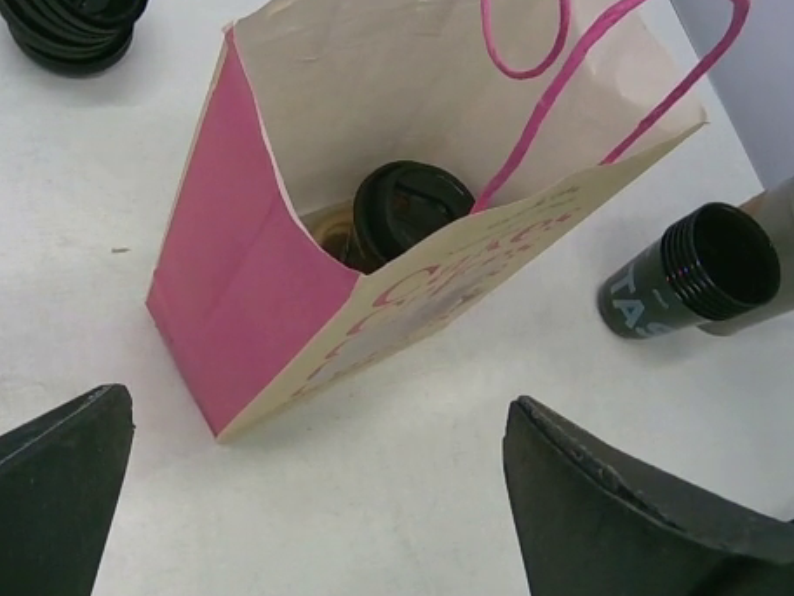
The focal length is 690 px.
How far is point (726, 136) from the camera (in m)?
0.778
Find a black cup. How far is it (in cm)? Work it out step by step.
Position in the image: (711, 270)
Endpoints: (666, 230), (704, 321)
Span in the image = √((704 - 666)² + (321 - 230)²) = 99 px
True span ≈ 7.6 cm
Distance = focal length · true span / span in the image = 690 · 7.6 / 99 = 53.0 cm
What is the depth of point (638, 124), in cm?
34.1
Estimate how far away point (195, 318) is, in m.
0.380
